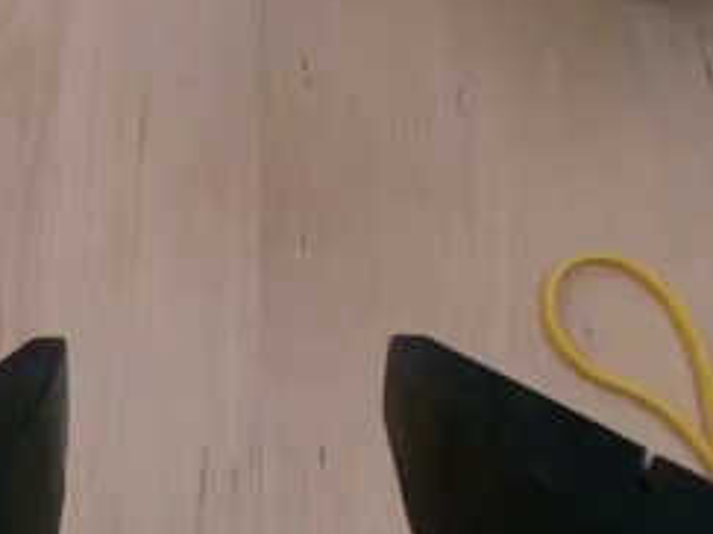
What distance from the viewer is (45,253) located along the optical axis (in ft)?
0.643

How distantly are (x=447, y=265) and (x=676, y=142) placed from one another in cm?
6.9

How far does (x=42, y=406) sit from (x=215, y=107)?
14.5 cm

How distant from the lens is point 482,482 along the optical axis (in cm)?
8.7

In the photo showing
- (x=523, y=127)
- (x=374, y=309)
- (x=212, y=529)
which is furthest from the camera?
(x=523, y=127)

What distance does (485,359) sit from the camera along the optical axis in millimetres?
212

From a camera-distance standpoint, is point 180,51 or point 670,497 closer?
point 670,497

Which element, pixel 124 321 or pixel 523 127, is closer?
pixel 124 321

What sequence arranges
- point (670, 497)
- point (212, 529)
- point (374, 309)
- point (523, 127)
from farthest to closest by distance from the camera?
point (523, 127) → point (374, 309) → point (212, 529) → point (670, 497)

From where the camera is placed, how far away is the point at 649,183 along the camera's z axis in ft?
0.787

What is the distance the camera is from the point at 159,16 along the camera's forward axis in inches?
8.93

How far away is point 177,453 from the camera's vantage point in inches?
7.37

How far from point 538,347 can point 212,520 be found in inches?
3.11

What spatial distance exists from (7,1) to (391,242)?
0.109m

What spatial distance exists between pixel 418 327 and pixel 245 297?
37 millimetres

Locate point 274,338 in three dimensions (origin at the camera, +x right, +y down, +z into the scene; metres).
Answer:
(-0.018, 0.015, 0.202)

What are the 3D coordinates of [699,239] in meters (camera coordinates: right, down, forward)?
(0.075, -0.007, 0.237)

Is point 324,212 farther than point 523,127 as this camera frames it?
No

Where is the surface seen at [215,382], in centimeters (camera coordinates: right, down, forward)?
(-2.9, 2.4, 19.5)

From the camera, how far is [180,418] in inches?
7.49

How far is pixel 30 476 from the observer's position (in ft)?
0.269

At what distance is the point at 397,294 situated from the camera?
213mm

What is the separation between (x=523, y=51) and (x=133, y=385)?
0.129 meters
